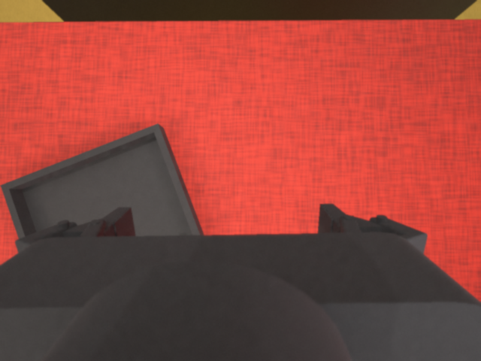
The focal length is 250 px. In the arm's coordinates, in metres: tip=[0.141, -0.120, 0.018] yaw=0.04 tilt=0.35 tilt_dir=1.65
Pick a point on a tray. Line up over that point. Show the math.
Tray: at (108, 189)
Where the gripper would land: (234, 210)
Offset right in the image ≈ -0.123 m
Offset up in the image ≈ 0.022 m
Image right, in the arm's axes = (cos(yaw), sin(yaw)) = (cos(0.04), sin(0.04)) = (0.999, 0.040)
Image up, in the arm's axes = (-sin(yaw), cos(yaw)) = (-0.040, 0.999)
Move = offset right * image right + offset up * image up = -0.123 * (0.999, 0.040) + 0.022 * (-0.040, 0.999) = (-0.124, 0.017) m
New position = tip + move = (0.141, -0.120) + (-0.124, 0.017) = (0.017, -0.103) m
Length of the move = sqrt((-0.124)^2 + 0.017^2) = 0.125 m
Lined up before the move (within 0.02 m)? 0.125 >= 0.02, so no
